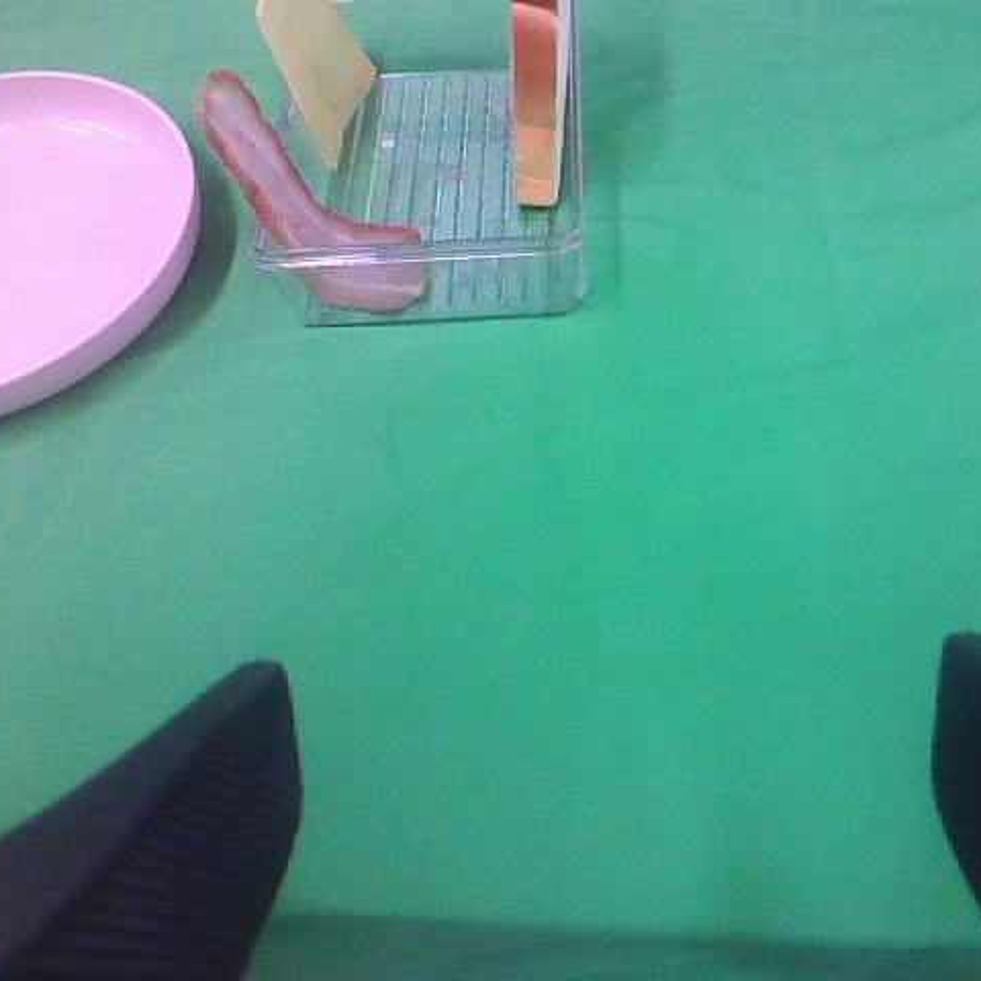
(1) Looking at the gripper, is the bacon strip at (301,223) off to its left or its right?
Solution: It's left for the bacon strip at (301,223).
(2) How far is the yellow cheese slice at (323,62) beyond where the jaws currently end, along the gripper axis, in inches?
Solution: The yellow cheese slice at (323,62): 16.2in.
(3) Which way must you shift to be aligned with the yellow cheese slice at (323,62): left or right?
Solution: Left, no doubt.
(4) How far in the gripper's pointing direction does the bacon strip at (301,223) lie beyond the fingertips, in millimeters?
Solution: I'd say 317mm.
